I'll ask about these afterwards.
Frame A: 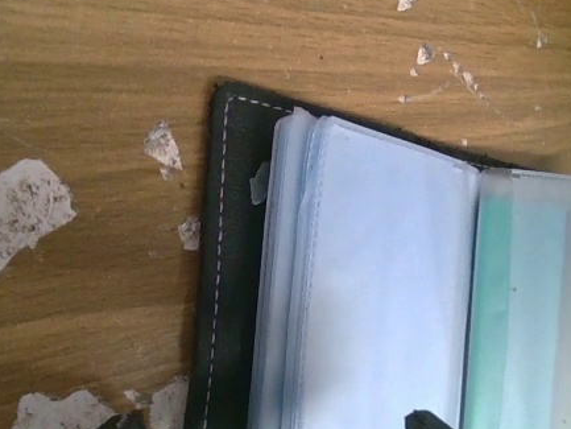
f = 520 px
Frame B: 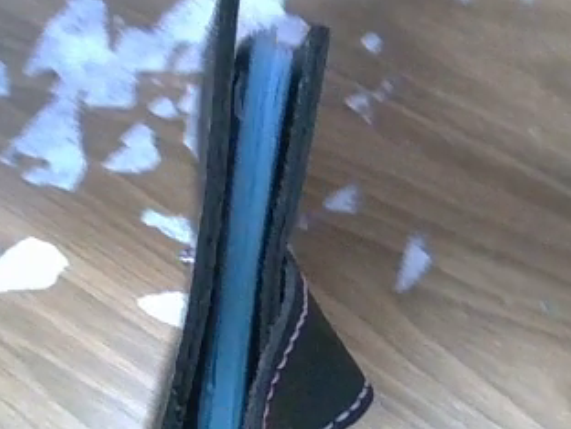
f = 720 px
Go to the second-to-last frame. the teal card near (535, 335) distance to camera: 6.0 inches
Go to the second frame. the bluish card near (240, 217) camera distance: 4.8 inches
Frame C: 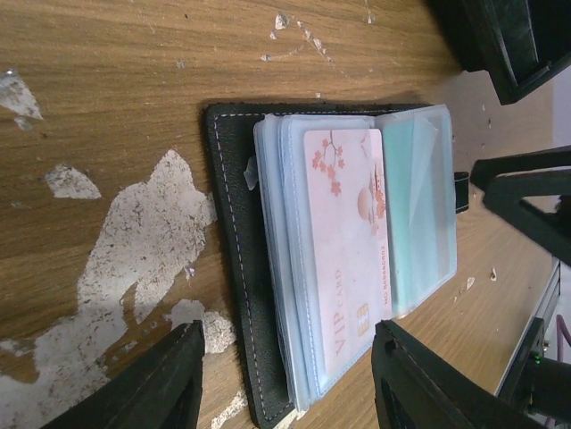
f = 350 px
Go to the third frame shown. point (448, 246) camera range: 7.5 inches
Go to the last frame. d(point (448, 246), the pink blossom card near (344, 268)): 3.7 inches
